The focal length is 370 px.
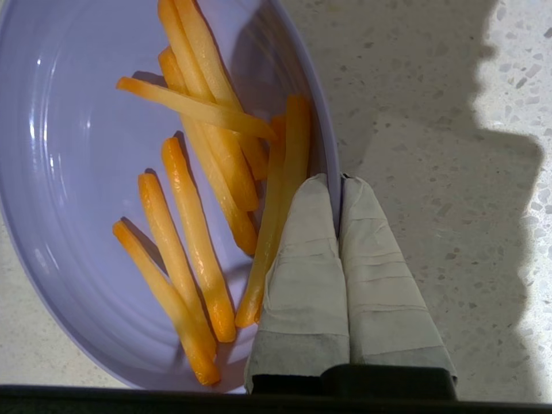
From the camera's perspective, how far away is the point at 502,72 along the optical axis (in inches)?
5.31

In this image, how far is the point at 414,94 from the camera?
151mm

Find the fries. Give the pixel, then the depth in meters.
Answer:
(190, 203), 0.178 meters

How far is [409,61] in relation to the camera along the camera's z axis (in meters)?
0.149

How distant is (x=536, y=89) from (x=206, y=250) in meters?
0.152

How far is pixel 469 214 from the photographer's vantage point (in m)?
0.154

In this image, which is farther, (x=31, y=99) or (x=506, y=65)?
(x=31, y=99)

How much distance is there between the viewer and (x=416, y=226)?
165 millimetres

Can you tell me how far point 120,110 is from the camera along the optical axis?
195mm

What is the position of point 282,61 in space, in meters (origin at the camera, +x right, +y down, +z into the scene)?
(0.003, -0.057, 0.145)

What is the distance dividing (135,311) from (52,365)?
173 mm

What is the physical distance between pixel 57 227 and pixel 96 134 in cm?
5.7

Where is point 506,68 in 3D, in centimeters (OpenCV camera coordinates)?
(8.8, -5.3, 13.4)

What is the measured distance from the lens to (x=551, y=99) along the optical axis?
131 millimetres

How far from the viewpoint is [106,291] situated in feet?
0.683

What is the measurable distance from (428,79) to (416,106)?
11 millimetres

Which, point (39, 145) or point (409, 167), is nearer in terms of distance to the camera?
point (409, 167)
